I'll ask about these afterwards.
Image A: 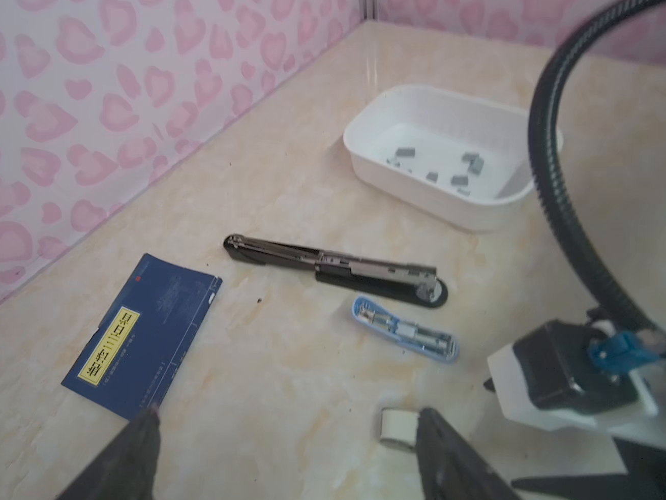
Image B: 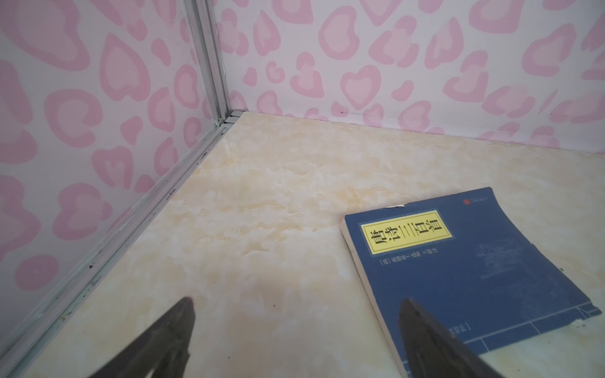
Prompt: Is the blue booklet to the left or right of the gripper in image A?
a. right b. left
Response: b. left

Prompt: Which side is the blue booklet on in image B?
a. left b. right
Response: b. right

